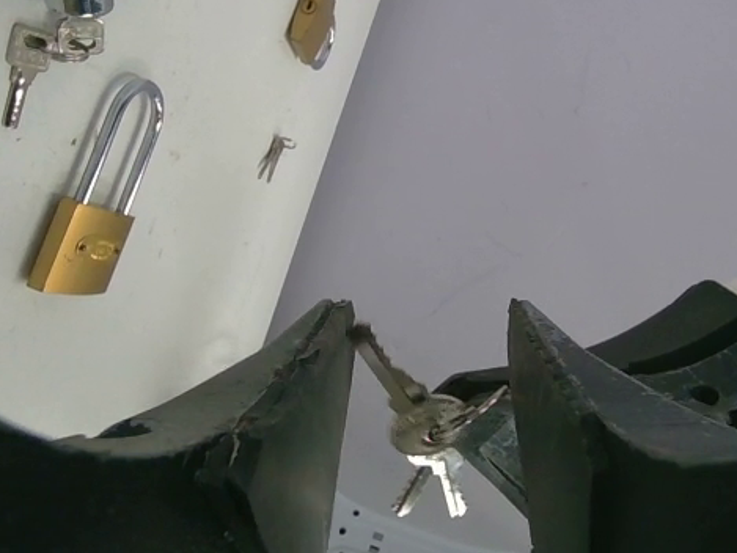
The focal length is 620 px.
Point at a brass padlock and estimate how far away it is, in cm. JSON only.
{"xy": [87, 236], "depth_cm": 30.1}
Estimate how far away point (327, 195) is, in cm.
83.1
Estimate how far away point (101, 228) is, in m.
0.308
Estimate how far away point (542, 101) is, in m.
0.819
